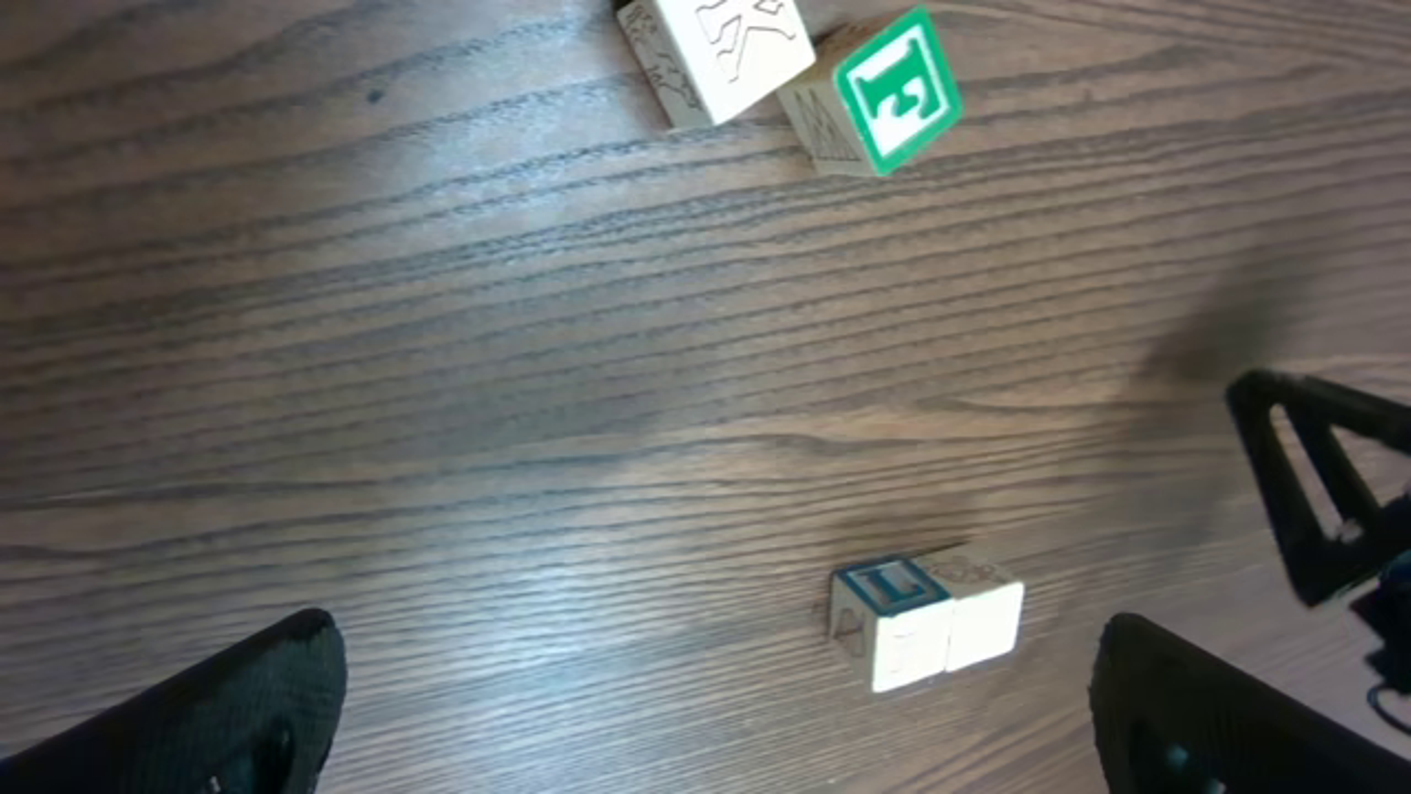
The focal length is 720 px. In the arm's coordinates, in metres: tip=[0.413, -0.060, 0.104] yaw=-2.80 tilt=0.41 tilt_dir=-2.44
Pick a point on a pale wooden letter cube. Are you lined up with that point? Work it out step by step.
Pale wooden letter cube: at (874, 100)
Spot straight below the gripper: (546, 402)
Gap right in the picture ≈ 0.075 m
Gap up in the picture ≈ 0.077 m
Picture right, in the arm's axes = (cos(yaw), sin(yaw)) = (cos(-2.80), sin(-2.80)) = (-0.942, -0.335)
Picture up, in the arm's axes = (-sin(yaw), cos(yaw)) = (0.335, -0.942)
Move = gap right · picture right + gap up · picture up = 0.075 · (-0.942, -0.335) + 0.077 · (0.335, -0.942) = (-0.045, -0.098) m
Target = tip + move = (0.413, -0.060) + (-0.045, -0.098) = (0.368, -0.158) m
Distance to move = √((-0.045)² + (-0.098)²) = 0.108 m
Lined up (within 0.02 m)? 0.108 ≥ 0.02, so no
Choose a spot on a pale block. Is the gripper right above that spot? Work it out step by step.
Pale block: at (982, 585)
Spot straight below the gripper: (546, 402)
Gap right in the picture ≈ 0.141 m
Gap up in the picture ≈ -0.076 m
Picture right, in the arm's axes = (cos(yaw), sin(yaw)) = (cos(-2.80), sin(-2.80)) = (-0.942, -0.335)
Picture up, in the arm's axes = (-sin(yaw), cos(yaw)) = (0.335, -0.942)
Move = gap right · picture right + gap up · picture up = 0.141 · (-0.942, -0.335) + (-0.076) · (0.335, -0.942) = (-0.158, 0.024) m
Target = tip + move = (0.413, -0.060) + (-0.158, 0.024) = (0.255, -0.036) m
Distance to move = √((-0.158)² + 0.024²) = 0.160 m
Lined up (within 0.02 m)? 0.160 ≥ 0.02, so no
